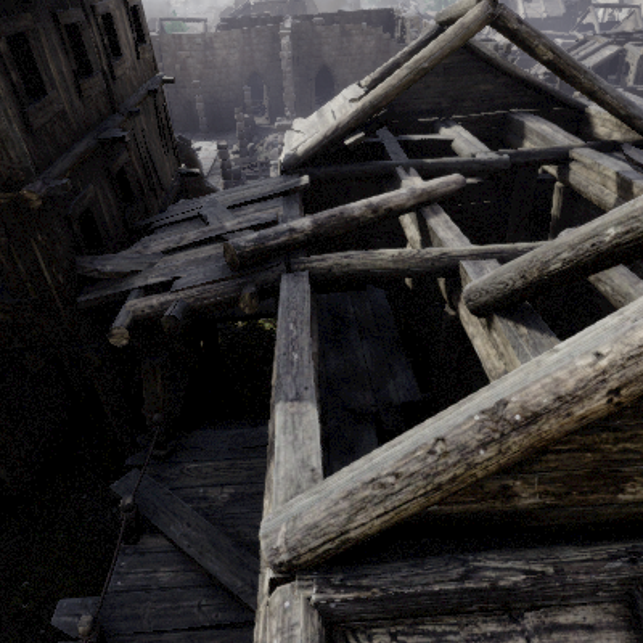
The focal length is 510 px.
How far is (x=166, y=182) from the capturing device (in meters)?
14.4

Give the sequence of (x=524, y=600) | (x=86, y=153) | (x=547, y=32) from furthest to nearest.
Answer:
1. (x=547, y=32)
2. (x=86, y=153)
3. (x=524, y=600)

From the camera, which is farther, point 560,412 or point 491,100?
point 491,100

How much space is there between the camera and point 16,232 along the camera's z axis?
297 inches

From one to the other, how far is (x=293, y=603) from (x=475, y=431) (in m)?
1.52

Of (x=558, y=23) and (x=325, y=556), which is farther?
(x=558, y=23)

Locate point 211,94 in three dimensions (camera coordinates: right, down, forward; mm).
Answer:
(-8430, -17439, 38326)

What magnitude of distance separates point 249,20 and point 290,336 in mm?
46775

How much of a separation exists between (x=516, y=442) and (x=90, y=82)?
10.2 m

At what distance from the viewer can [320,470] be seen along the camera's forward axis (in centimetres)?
416

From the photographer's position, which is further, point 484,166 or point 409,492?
point 484,166

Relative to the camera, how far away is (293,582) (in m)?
3.29

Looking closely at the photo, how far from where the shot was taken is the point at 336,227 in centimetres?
783

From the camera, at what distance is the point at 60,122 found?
27.4 ft

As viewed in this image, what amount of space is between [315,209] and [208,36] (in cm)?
2692

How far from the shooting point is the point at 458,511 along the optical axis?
3.40 meters

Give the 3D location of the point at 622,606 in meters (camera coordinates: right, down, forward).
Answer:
(1.85, 1.74, 3.28)

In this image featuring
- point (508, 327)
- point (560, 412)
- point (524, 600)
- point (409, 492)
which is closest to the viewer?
point (560, 412)

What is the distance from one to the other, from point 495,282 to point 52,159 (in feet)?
22.6

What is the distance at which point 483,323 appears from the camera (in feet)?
20.7

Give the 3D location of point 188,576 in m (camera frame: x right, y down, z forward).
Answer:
(-1.71, 3.27, 6.78)

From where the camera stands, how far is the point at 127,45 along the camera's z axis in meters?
12.2

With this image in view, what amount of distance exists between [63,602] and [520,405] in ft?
21.5
